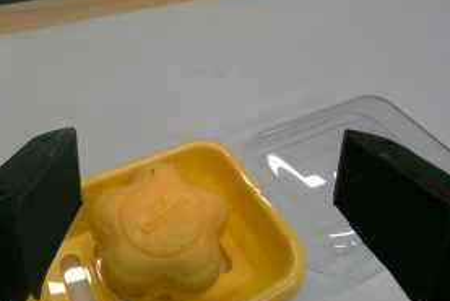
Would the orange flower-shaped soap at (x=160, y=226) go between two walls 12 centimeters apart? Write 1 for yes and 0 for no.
1
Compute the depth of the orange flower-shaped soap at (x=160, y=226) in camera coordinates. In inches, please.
6.0 inches.
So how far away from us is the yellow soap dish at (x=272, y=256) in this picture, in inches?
6.7 inches.
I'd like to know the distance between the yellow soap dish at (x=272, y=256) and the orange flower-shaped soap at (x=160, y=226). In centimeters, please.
6.0 centimeters.
